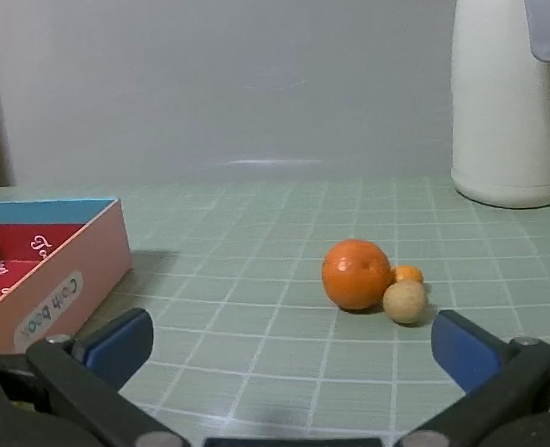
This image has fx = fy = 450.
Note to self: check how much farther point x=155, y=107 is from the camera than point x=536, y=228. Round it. 26 cm
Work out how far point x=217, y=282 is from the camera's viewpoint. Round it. 34 cm
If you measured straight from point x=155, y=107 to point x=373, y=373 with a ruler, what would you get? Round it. 51 cm
